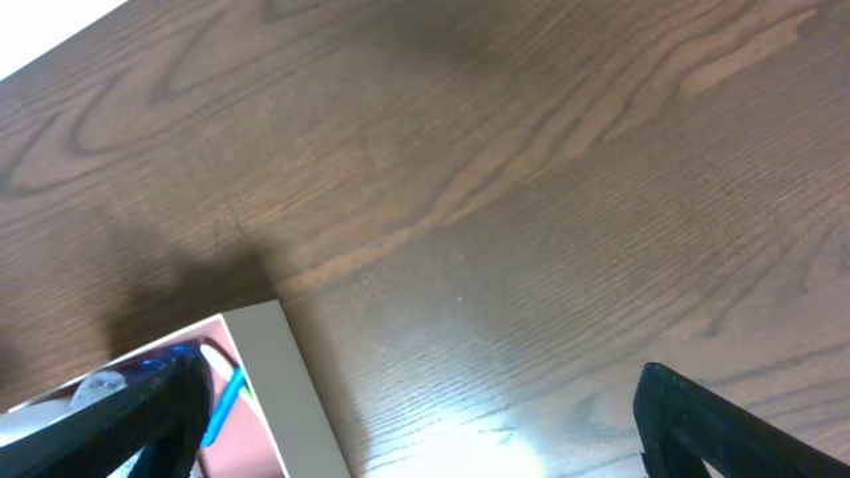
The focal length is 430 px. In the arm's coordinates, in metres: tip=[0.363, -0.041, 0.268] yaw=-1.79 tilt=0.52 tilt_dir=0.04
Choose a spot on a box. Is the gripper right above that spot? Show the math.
Box: pixel (275, 442)
Where the gripper would land: (468, 301)
Offset right in the picture: about -0.133 m
Offset up in the picture: about -0.097 m
Picture right, in the arm's axes = (cos(yaw), sin(yaw)) = (cos(-1.79), sin(-1.79)) = (-0.217, -0.976)
Picture up, in the arm's axes = (-sin(yaw), cos(yaw)) = (0.976, -0.217)
Move = offset right * picture right + offset up * picture up = -0.133 * (-0.217, -0.976) + (-0.097) * (0.976, -0.217) = (-0.066, 0.151) m
Goal = tip + move = (0.363, -0.041) + (-0.066, 0.151) = (0.297, 0.110) m
Distance to move = sqrt((-0.066)^2 + 0.151^2) = 0.165 m
Lined up (within 0.02 m)? 0.165 >= 0.02, so no
